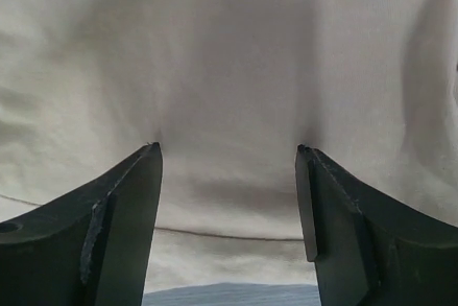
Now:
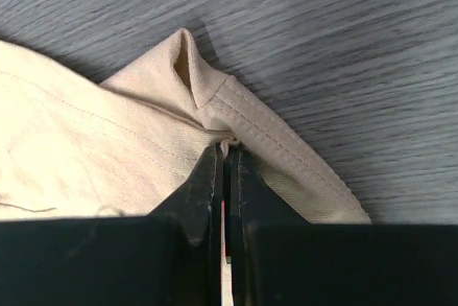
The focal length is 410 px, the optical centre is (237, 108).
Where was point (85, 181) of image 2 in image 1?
out of view
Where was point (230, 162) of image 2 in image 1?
on the gripper
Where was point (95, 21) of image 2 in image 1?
out of view
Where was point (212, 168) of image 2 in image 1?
on the gripper
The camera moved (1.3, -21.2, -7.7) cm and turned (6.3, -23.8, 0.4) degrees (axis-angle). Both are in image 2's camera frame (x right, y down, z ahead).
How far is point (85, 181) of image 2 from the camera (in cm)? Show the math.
In image 1: out of view, so can't triangulate
Depth by eye ≈ 17.8 cm
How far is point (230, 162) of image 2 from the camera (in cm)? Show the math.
In image 1: it moves with the camera, so can't triangulate
Depth by eye ≈ 12.4 cm
